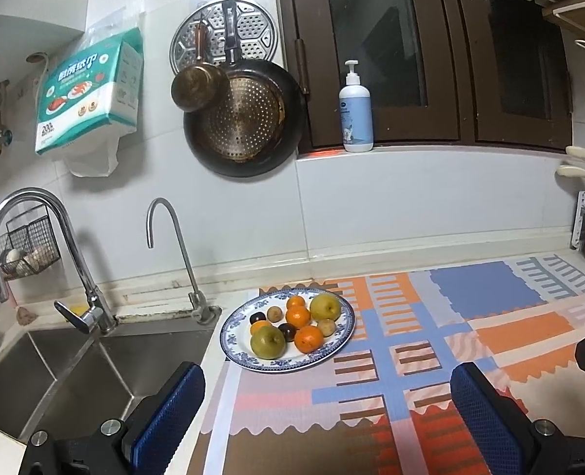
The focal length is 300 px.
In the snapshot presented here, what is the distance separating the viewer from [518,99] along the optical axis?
20.70 inches

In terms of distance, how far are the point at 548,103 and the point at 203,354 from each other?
3.269 feet

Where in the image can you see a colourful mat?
[429,387]

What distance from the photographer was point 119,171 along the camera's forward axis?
567mm

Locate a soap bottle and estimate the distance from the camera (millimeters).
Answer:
(356,109), 520 millimeters

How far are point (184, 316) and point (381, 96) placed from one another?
623 millimetres

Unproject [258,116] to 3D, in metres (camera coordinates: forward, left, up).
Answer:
(0.487, 0.062, 0.210)

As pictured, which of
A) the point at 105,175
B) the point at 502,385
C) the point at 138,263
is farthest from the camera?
the point at 138,263

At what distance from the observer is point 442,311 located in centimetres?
43.7

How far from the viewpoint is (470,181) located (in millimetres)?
544

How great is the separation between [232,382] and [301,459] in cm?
15.9

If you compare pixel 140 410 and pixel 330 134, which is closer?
pixel 140 410

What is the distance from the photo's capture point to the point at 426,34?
504 millimetres

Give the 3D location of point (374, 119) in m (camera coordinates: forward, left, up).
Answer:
(0.583, -0.165, 0.255)

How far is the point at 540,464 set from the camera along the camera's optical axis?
35mm

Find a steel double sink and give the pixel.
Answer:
[63,377]

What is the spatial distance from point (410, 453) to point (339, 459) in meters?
0.073

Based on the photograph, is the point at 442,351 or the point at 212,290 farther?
the point at 212,290

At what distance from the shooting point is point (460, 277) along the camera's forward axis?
0.523m

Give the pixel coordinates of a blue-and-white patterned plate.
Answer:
[341,333]

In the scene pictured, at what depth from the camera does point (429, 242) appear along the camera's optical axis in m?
0.590
